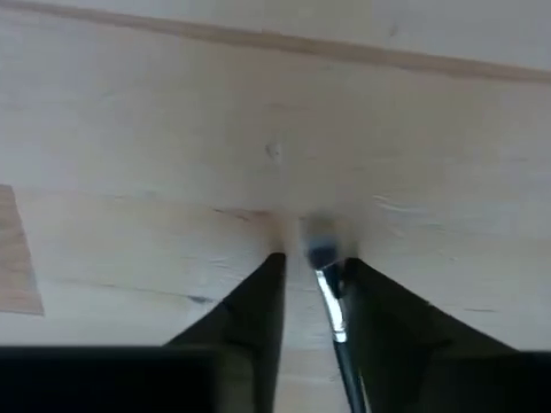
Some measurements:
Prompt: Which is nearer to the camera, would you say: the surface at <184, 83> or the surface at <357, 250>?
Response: The surface at <184, 83>.

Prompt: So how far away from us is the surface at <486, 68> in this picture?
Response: Around 2.7 inches.

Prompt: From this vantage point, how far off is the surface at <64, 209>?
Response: Around 3.0 inches.

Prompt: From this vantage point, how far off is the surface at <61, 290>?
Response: Around 3.5 inches.

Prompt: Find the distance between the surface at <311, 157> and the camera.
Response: Around 2.9 inches.

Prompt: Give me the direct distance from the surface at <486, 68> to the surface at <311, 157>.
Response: Around 1.4 inches.

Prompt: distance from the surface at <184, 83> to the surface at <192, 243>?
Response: Around 1.4 inches.

